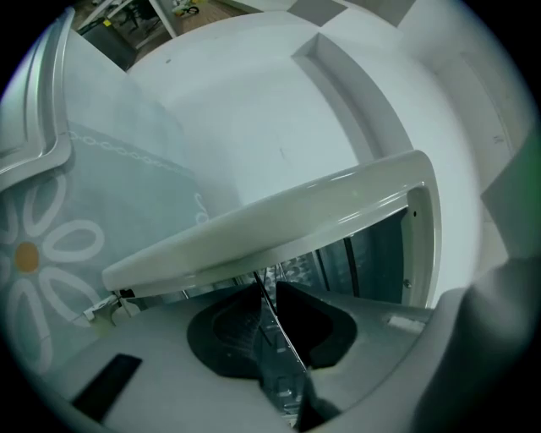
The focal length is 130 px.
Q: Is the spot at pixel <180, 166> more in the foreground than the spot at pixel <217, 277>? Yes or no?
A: No.
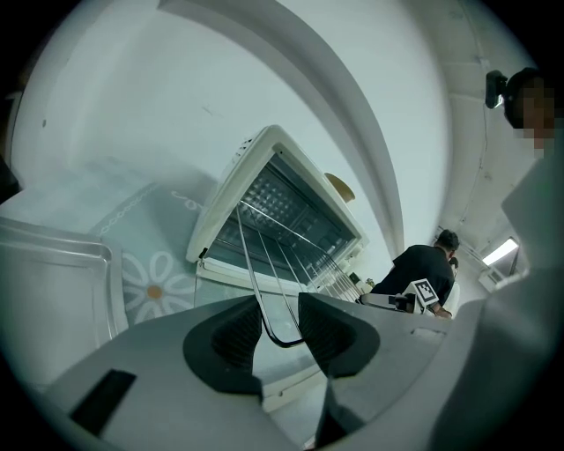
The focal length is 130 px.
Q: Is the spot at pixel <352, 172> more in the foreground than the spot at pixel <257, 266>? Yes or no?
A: No.
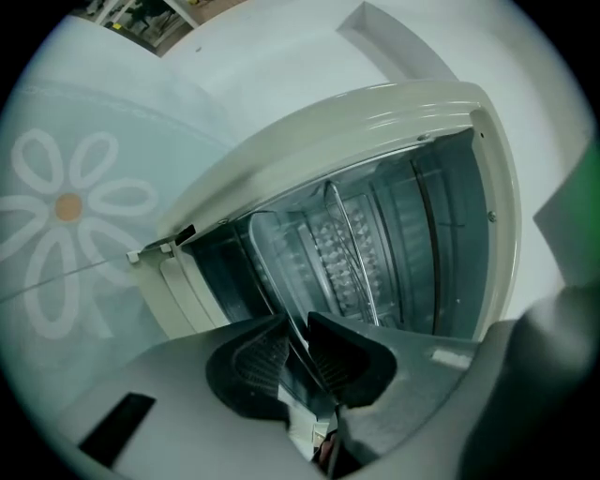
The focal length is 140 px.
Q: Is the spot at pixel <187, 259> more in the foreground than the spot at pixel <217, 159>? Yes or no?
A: Yes.
